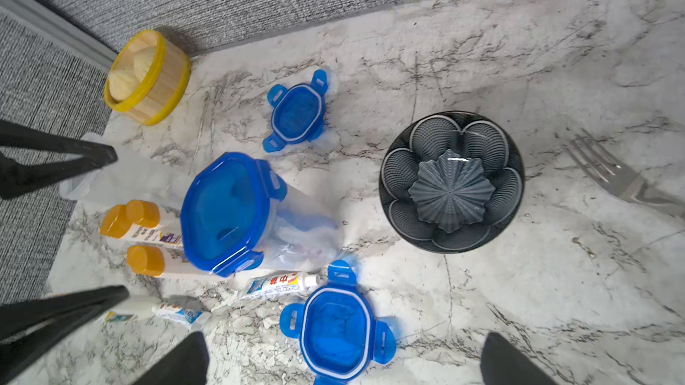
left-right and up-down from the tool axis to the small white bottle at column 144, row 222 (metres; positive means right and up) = -0.22, -0.08
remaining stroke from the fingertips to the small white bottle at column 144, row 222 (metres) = 0.20
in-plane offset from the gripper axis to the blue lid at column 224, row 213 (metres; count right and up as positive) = -0.10, -0.03
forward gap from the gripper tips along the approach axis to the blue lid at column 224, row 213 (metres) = 0.13
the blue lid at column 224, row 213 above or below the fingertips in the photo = above
